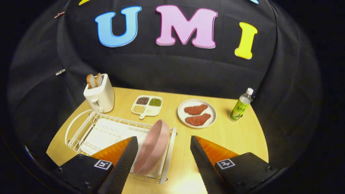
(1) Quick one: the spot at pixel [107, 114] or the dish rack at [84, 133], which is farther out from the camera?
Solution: the spot at pixel [107, 114]
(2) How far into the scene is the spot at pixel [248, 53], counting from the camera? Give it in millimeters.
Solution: 562 mm
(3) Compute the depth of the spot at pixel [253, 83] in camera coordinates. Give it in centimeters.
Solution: 72.9 cm
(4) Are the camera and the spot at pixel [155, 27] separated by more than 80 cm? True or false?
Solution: false
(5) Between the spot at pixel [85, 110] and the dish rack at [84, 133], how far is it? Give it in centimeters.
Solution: 20.4 cm
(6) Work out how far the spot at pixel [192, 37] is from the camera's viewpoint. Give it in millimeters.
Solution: 523 mm
